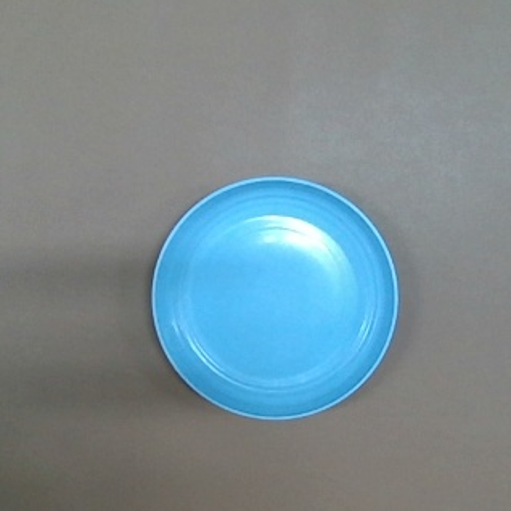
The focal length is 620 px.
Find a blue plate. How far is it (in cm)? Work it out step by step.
Position in the image: (275, 299)
Edges: (188, 211), (362, 385)
Apparent size = √((362 - 188)² + (385 - 211)²) = 246 px
Real size ≈ 19.8 cm
Depth = focal length × real size / apparent size = 620 × 19.8 / 246 = 49.9 cm
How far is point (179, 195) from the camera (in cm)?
51.0
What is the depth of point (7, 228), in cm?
51.8
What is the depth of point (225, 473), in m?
0.553
